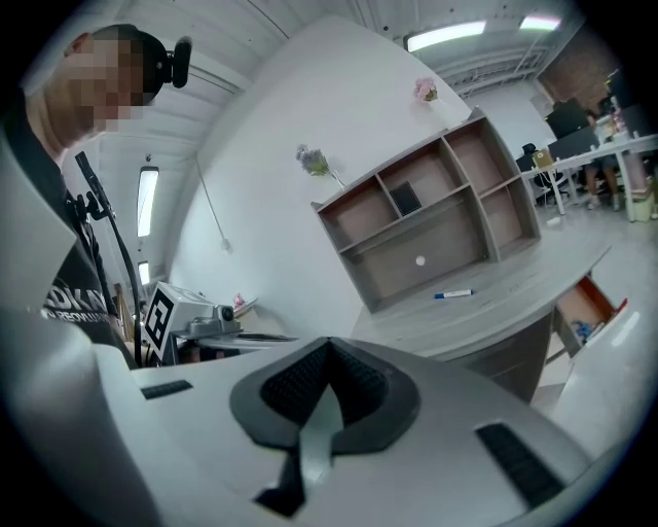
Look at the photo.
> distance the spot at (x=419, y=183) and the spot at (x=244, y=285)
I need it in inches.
47.7
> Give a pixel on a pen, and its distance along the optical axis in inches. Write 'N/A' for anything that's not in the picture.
(x=452, y=294), 16.4 in
